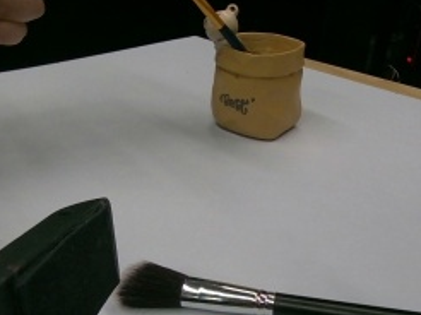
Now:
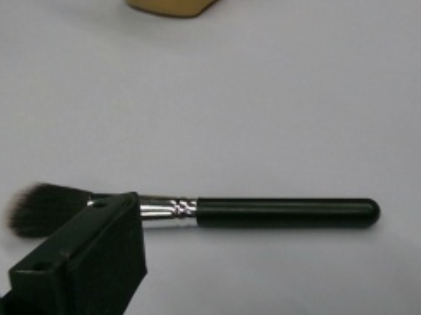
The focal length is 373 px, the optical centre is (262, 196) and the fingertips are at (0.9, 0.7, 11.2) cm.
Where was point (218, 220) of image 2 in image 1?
out of view
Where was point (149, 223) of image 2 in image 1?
[232, 308]
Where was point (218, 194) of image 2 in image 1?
[293, 291]
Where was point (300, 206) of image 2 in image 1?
[364, 311]
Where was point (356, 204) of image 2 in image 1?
out of view
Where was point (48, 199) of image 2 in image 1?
[153, 275]
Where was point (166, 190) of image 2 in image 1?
[249, 282]
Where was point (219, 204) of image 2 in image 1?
[294, 301]
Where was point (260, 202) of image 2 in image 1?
[329, 304]
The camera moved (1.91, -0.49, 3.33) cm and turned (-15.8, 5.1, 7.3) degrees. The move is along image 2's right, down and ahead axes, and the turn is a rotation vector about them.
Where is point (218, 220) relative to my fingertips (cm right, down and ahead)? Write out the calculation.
Same point in image 1: out of view, so can't triangulate
Estimated depth ~ 15.0 cm
Right of the camera = (x - centre x) * depth / focal length = (218 - 262) * 15.0 / 373 = -1.8 cm
Down from the camera = (y - centre y) * depth / focal length = (220 - 196) * 15.0 / 373 = 1.0 cm
From the fingertips = (right, down, depth) - fingertips = (-1.8, 1.0, 15.0) - (0.9, 0.7, 11.2) = (-2.7, 0.3, 3.8) cm
Would the fingertips close on that exact spot? no
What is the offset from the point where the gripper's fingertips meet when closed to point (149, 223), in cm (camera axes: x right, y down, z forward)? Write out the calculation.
Same point in image 1: (232, 308)
Lens distortion: small
With the camera's turn undone = (232, 308) rotated by (15.8, -5.1, -7.3) degrees = (208, 208)
Disparity in x = 208 - 149 = 59 px
Pixels from centre = 208 - 262 = -54 px
Depth = (focal length * move right - pixels from centre * move ahead) / disparity = (373 * 1.91 - (-54) * 3.33) / 59 = (712.43 - (-179.82)) / 59 = 892.25 / 59 = 15.1 cm
Right of the camera = (x - centre x) * depth / focal length = (149 - 262) * 15.1 / 373 = -4.6 cm
Down from the camera = (y - centre y) * depth / focal length = (223 - 196) * 15.1 / 373 = 1.1 cm
From the fingertips = (right, down, depth) - fingertips = (-4.6, 1.1, 15.1) - (0.9, 0.7, 11.2) = (-5.5, 0.4, 3.9) cm
Would the fingertips close on that exact spot? no
